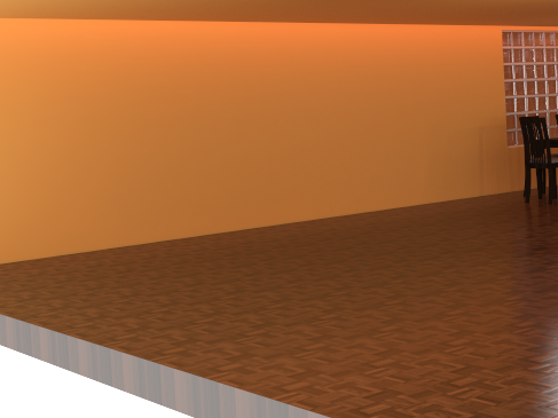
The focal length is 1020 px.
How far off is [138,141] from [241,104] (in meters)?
1.03

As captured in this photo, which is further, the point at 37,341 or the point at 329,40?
the point at 329,40

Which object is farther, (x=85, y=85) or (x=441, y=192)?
(x=441, y=192)

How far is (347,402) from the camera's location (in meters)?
3.41

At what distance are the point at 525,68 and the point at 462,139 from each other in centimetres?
128

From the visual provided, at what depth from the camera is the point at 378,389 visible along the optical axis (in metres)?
3.54

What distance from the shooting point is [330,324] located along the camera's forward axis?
4649 millimetres

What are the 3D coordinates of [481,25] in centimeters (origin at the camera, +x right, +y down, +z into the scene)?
(210, -189, 1035)

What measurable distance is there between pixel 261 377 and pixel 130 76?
460 centimetres

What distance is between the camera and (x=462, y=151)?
10238 mm

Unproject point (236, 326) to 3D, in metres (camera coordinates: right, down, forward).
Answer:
(-0.19, 0.54, 4.73)

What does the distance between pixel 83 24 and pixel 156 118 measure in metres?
0.94

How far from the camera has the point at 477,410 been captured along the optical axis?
323 cm

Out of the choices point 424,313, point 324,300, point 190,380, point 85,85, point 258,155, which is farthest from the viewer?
point 258,155

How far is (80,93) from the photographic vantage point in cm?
771

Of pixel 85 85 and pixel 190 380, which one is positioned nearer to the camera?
pixel 190 380

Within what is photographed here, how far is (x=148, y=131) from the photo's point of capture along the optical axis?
8067 mm

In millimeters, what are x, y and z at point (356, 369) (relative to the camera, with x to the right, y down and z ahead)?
(292, 597, 3836)

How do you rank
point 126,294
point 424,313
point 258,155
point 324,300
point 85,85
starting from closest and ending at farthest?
1. point 424,313
2. point 324,300
3. point 126,294
4. point 85,85
5. point 258,155

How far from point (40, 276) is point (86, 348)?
7.08 ft

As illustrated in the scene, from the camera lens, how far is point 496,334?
167 inches

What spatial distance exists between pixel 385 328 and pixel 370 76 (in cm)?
527

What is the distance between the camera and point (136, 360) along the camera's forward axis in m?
4.26
